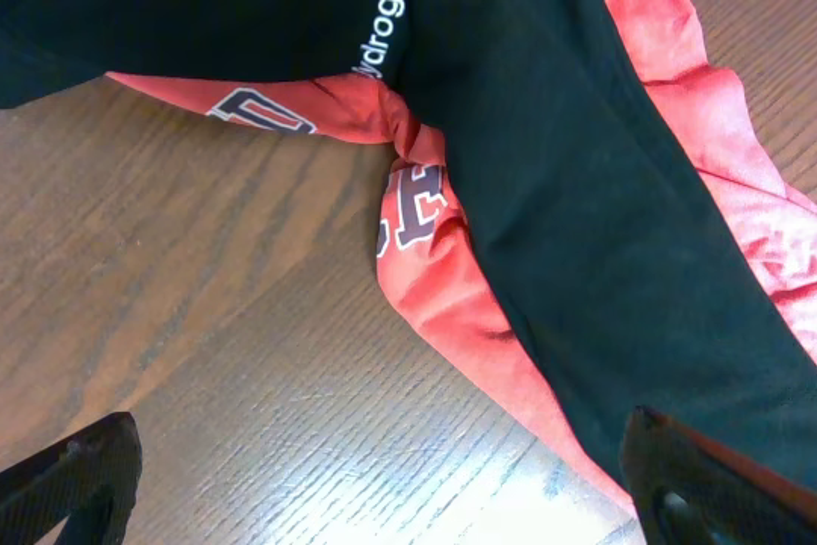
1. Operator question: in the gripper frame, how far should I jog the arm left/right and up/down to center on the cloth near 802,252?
right by 21.7 centimetres, then down by 2.4 centimetres
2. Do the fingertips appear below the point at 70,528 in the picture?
no
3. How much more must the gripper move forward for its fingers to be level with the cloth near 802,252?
16.1 centimetres
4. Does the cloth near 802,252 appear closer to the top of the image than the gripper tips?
yes
